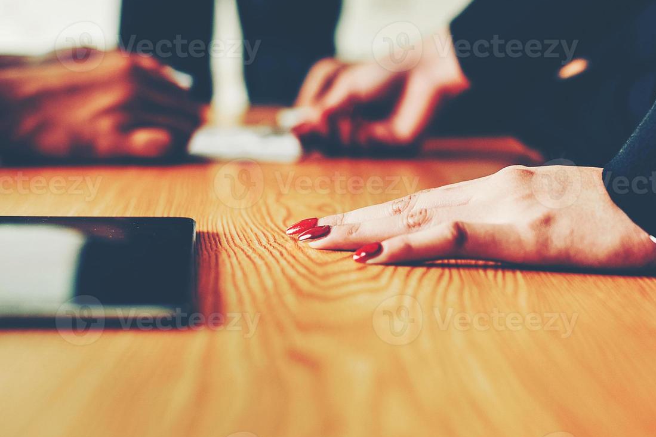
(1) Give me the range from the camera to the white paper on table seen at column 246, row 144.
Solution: 25.7 in.
